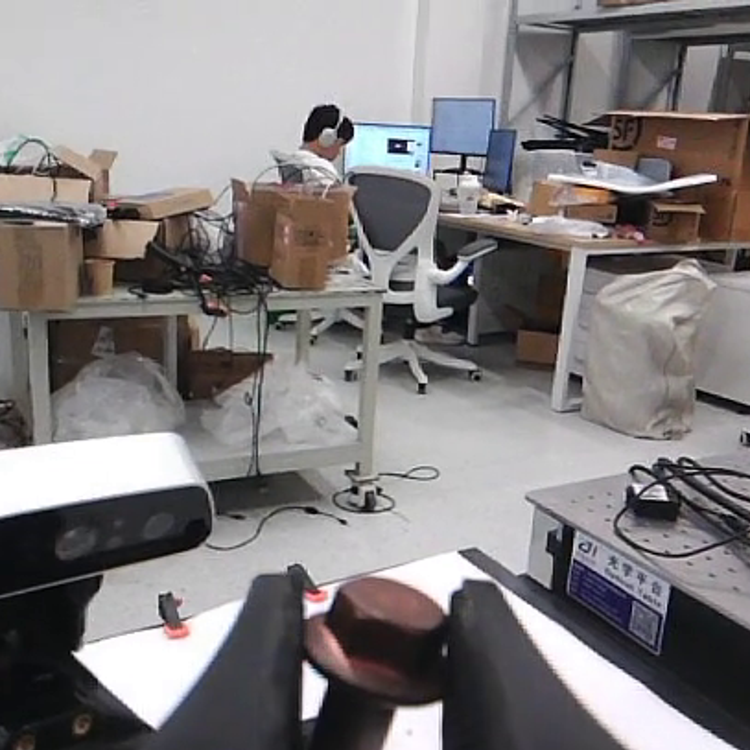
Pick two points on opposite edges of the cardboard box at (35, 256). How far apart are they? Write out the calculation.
Physical span: about 22.2 cm
Opposite edges: (35, 222), (35, 308)
Apparent span = 308 - 222 = 86 px
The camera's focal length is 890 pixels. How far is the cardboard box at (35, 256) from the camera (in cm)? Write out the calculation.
Distance from the camera = focal length * physical span / apparent span = 890 * 22.2 / 86 = 229.7 cm
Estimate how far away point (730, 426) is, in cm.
405.6
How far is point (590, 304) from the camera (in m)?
4.005
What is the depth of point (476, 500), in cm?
312.5
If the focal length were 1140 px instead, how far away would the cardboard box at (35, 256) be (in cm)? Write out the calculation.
Distance from the camera = focal length * physical span / apparent span = 1140 * 22.2 / 86 = 294.3 cm
